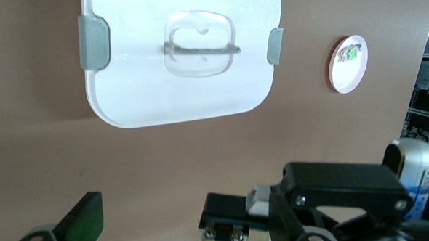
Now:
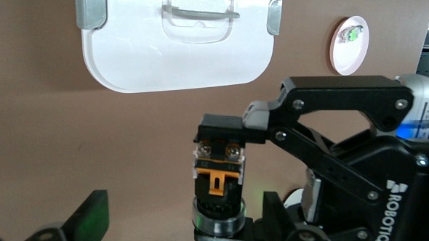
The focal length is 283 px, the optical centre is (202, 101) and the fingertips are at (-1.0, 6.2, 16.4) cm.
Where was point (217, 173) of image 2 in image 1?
out of view
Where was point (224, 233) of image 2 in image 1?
out of view
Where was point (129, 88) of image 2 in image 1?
[131, 123]
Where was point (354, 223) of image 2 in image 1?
out of view
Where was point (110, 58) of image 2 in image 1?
[112, 96]
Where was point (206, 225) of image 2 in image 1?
out of view
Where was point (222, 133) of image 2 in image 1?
[226, 220]
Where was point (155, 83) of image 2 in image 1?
[157, 118]
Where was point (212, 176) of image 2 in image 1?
out of view
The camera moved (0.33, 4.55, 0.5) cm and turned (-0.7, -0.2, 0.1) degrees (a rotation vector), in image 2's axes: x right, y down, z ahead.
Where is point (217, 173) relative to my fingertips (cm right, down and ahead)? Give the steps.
Match in image 1: out of view, so can't triangulate
Estimated depth: about 15.8 cm
Right of the camera = (x - centre x) * depth / focal length = (217 - 202) * 15.8 / 283 = 0.8 cm
Down from the camera = (y - centre y) * depth / focal length = (173 - 101) * 15.8 / 283 = 4.0 cm
Offset = (right, down, depth) - fingertips = (0.8, 4.0, 15.8) - (-1.0, 6.2, 16.4) = (1.8, -2.2, -0.6) cm
Would closing now pinch that exact spot? no
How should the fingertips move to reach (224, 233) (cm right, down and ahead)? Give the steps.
Match in image 1: out of view, so can't triangulate
Estimated depth: about 17.4 cm
Right of the camera = (x - centre x) * depth / focal length = (224 - 202) * 17.4 / 283 = 1.4 cm
Down from the camera = (y - centre y) * depth / focal length = (233 - 101) * 17.4 / 283 = 8.1 cm
Offset = (right, down, depth) - fingertips = (1.4, 8.1, 17.4) - (-1.0, 6.2, 16.4) = (2.4, 1.9, 1.0) cm
Would closing now pinch that exact spot? no
